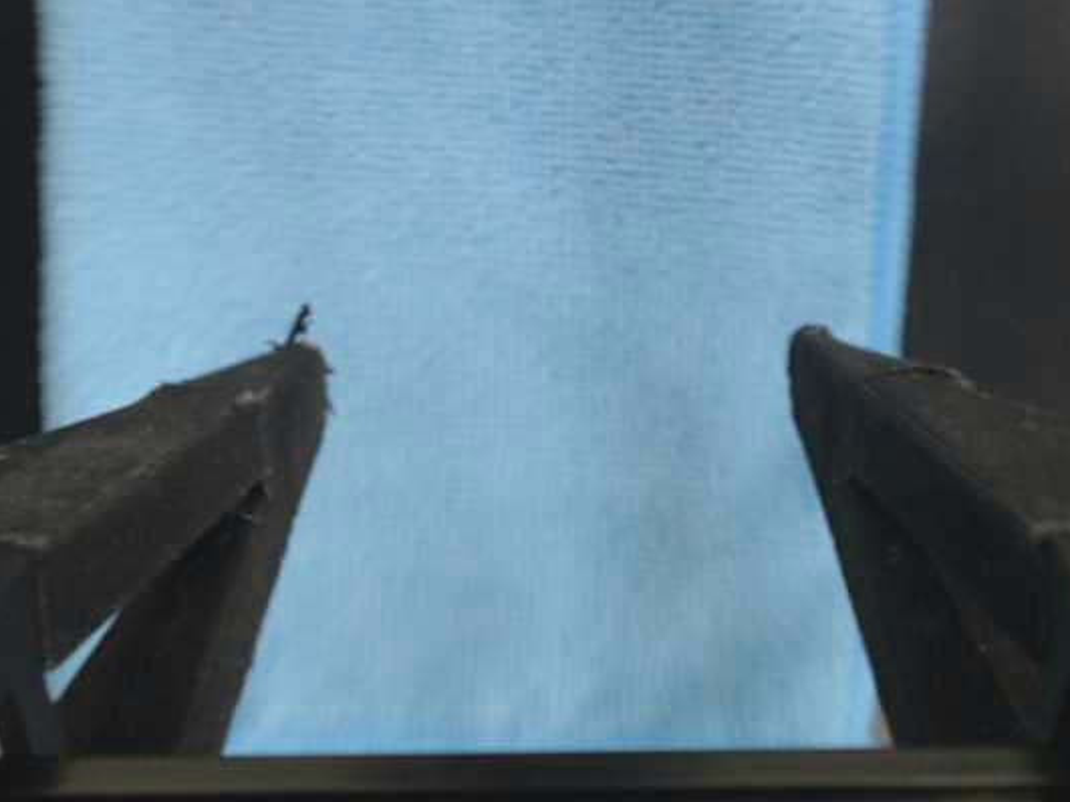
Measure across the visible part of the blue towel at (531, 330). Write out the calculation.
Real size ≈ 15.1 cm
Opposite edges: (43, 320), (899, 338)
Size in pixels = √((899 - 43)² + (338 - 320)²) = 856 px
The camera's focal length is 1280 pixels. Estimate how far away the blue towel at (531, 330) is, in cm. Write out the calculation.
Depth = focal length · real size / size in pixels = 1280 · 15.1 / 856 = 22.6 cm
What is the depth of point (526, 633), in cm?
22.7
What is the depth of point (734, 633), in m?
0.226
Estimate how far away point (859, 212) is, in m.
0.222
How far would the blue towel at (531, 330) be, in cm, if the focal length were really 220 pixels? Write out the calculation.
Depth = focal length · real size / size in pixels = 220 · 15.1 / 856 = 3.9 cm
